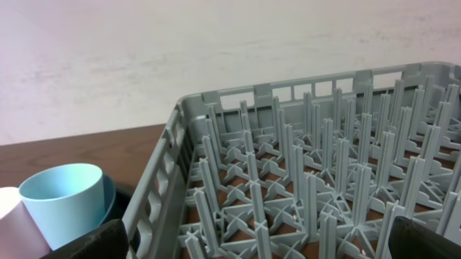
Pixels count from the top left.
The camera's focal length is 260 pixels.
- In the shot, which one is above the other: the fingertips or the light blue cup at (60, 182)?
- The light blue cup at (60, 182)
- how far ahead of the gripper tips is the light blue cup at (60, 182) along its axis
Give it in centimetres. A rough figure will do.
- 19 cm
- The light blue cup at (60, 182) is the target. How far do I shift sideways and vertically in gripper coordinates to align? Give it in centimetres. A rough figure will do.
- Left 23 cm, down 10 cm
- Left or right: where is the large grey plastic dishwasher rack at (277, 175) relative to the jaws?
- Right
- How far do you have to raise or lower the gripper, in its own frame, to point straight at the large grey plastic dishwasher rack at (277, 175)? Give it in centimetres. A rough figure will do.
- Down 13 cm
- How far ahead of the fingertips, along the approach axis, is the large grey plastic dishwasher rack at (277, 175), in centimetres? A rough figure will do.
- 27 cm
